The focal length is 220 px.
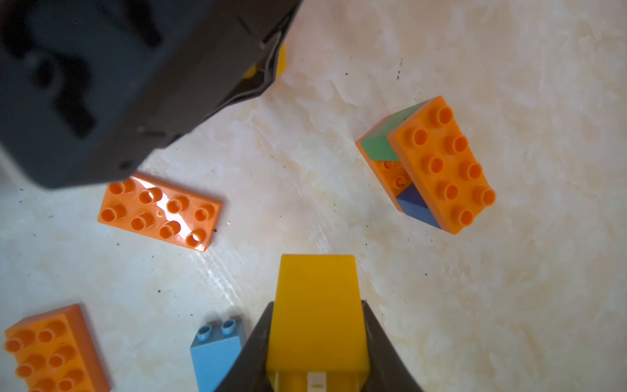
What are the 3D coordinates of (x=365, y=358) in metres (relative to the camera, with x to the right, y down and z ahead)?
(0.015, 0.047, 0.066)

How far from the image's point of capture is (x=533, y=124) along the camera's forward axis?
19.6 centimetres

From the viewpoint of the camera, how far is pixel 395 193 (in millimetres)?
165

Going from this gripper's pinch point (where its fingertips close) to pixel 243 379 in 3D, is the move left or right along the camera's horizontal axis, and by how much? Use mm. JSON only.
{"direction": "left", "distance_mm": 20}

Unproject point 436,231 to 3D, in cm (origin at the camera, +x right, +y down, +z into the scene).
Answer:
(10.5, 3.4, 18.9)

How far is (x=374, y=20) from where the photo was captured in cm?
15.9

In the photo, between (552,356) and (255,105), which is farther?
(552,356)

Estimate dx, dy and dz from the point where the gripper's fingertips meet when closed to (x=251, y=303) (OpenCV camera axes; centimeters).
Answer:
(-4.8, 3.0, 6.9)

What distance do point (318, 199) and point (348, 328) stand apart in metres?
0.102

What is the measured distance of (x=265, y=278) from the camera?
6.47 inches

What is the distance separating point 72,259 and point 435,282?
0.268m

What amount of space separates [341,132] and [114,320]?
19.8cm

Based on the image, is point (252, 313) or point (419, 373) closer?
point (252, 313)

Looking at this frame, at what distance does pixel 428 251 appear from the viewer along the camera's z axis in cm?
18.9

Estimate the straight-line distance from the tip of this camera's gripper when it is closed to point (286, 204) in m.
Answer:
0.080

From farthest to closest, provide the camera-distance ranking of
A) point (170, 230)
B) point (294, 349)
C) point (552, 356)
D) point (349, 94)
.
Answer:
point (552, 356) > point (349, 94) > point (170, 230) > point (294, 349)

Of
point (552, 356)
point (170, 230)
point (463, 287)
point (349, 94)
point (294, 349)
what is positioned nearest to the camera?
point (294, 349)

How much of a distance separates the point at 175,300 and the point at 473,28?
29.6 centimetres

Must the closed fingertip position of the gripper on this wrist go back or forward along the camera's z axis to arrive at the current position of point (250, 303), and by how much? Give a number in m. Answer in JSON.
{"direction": "forward", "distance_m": 0.069}

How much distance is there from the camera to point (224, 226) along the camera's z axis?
0.155 meters

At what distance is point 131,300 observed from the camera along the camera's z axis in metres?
0.149

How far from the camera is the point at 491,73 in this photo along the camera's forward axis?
18.2cm

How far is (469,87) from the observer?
0.589ft

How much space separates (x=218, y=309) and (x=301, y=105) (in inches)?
5.93

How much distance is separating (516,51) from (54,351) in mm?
388

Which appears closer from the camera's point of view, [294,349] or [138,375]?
[294,349]

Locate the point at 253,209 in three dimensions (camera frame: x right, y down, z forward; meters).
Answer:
(-0.044, 0.014, 0.157)
